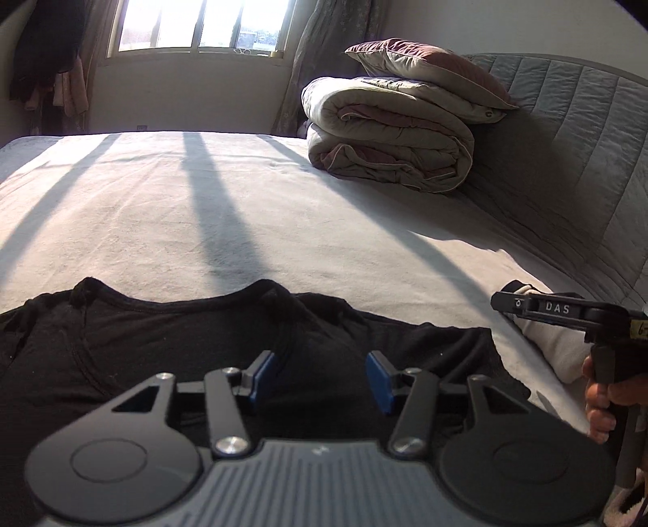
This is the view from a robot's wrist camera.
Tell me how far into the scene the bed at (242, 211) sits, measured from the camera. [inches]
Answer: That's 18.5 in.
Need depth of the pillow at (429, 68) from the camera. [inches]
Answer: Around 25.4 in.
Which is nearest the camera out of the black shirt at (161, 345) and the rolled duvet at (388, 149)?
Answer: It's the black shirt.
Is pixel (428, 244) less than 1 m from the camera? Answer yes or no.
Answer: Yes.
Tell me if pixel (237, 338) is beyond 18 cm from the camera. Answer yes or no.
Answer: Yes.
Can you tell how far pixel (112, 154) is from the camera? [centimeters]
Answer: Somewhere near 67.5 cm.
